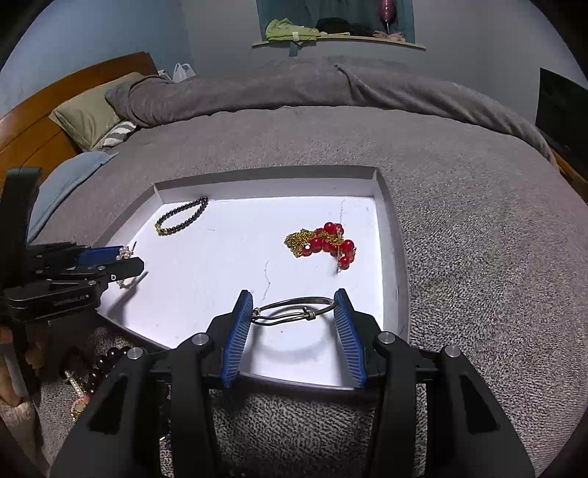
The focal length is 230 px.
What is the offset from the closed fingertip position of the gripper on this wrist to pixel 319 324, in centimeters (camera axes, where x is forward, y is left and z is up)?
(0.5, -1.6, -1.6)

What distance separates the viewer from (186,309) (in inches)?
6.16

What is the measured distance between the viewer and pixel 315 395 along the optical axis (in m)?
0.101

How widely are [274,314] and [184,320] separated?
7.0 centimetres

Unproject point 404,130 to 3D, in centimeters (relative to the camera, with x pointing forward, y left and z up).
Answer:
(37.5, -22.8, 22.4)

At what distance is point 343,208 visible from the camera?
214 millimetres

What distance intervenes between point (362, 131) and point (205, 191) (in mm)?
304

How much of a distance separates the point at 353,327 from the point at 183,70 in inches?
90.09

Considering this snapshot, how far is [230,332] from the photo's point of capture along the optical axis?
0.268 feet

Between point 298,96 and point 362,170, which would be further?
point 298,96

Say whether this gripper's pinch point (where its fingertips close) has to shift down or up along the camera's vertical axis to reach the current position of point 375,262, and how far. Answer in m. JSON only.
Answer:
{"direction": "up", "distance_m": 0.021}

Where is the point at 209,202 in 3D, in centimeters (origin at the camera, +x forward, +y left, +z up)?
(26.5, 10.1, 4.9)

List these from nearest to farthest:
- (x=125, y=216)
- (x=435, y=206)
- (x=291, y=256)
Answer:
(x=291, y=256) < (x=435, y=206) < (x=125, y=216)

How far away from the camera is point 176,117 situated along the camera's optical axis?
696 mm

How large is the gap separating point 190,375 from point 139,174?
489 mm

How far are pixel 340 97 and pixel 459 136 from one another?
1.102ft

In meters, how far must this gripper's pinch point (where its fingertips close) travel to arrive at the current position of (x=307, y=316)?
0.018

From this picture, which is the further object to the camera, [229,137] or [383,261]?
[229,137]

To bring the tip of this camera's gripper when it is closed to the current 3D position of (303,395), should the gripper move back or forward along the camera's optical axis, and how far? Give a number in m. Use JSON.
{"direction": "back", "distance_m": 0.027}

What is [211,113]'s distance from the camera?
65.0cm

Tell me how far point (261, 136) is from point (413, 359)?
0.443 m

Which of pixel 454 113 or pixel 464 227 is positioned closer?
pixel 464 227

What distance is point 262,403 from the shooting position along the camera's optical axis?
0.101 m

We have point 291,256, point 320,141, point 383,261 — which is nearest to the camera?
point 383,261

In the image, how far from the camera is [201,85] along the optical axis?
0.712 meters

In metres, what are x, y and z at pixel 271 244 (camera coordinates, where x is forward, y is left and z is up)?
(0.193, 0.017, -0.003)

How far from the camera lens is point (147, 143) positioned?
0.572 meters
